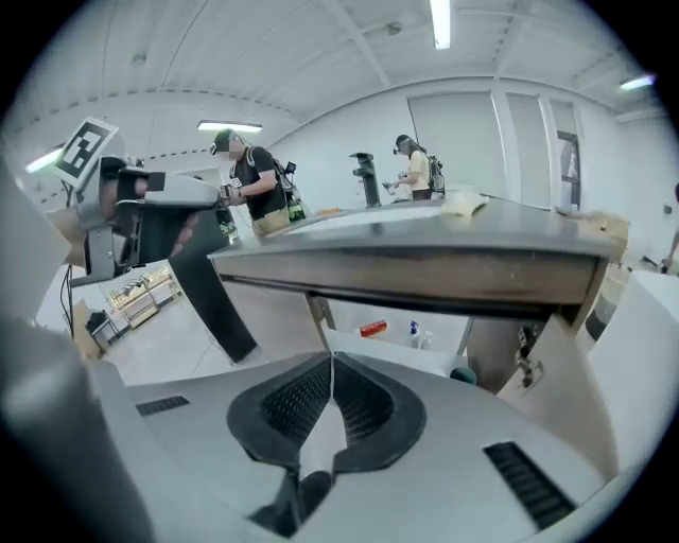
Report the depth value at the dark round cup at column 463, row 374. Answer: 0.337 m.
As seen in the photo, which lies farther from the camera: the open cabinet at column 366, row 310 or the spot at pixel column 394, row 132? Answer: The spot at pixel column 394, row 132.
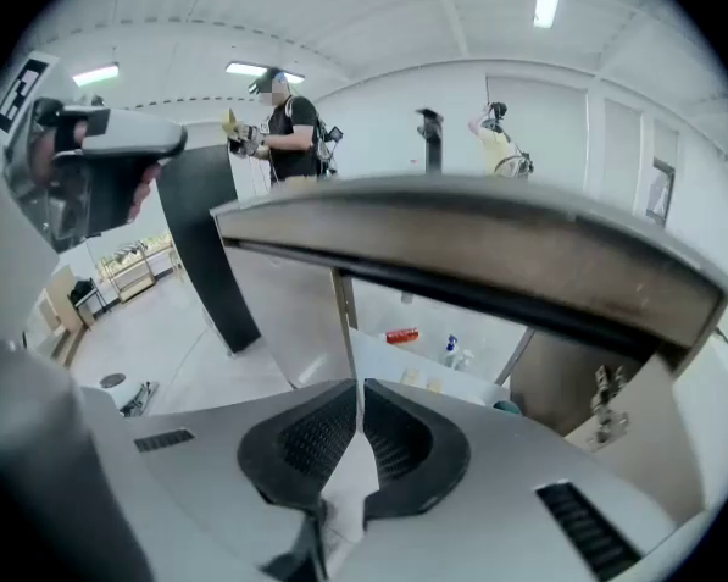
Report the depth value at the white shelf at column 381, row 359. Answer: 0.638 m.
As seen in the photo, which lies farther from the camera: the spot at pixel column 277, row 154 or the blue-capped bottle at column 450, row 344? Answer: The spot at pixel column 277, row 154.
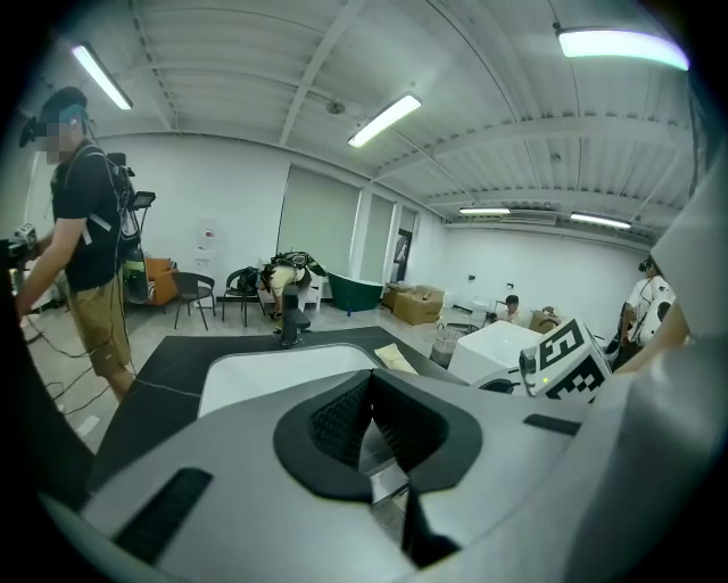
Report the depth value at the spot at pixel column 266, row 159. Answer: 2.229 m.
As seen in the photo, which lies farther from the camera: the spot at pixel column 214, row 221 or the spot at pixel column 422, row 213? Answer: The spot at pixel column 422, row 213.
